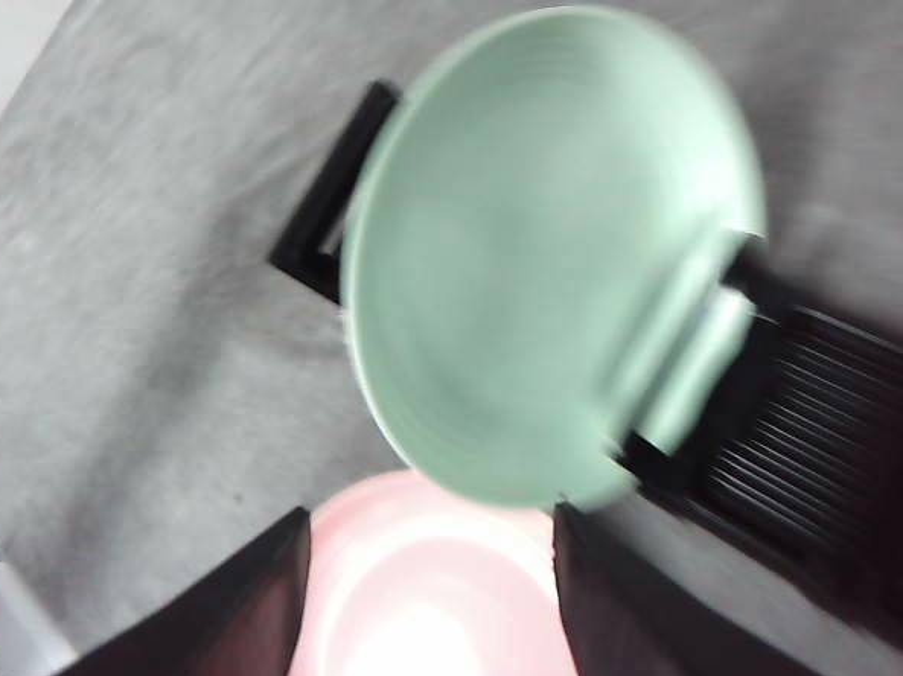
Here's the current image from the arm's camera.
(1) How far is the green plate located at [547, 242] in front of your fingers, counting only the direction they point in cm? Roughly is fine. Number only.
Solution: 18
(2) How far is the rack located at [813, 443] in front of your fingers, counting only the direction they point in cm? Roughly is fine. Number only.
Solution: 16
(3) How far is the pink plate located at [431, 624] in front of your fingers, counting only the direction they point in cm? Roughly is fine. Number only.
Solution: 18
(4) The gripper needs to line up with the green plate located at [547, 242]; what side-to-side move does that take in cm? Roughly is fine.
Solution: 5 to the right
(5) How far above or below the gripper's pointing line is the pink plate located at [431, 624] in the wrist camera image in cm? Roughly is fine.
Solution: 18 down
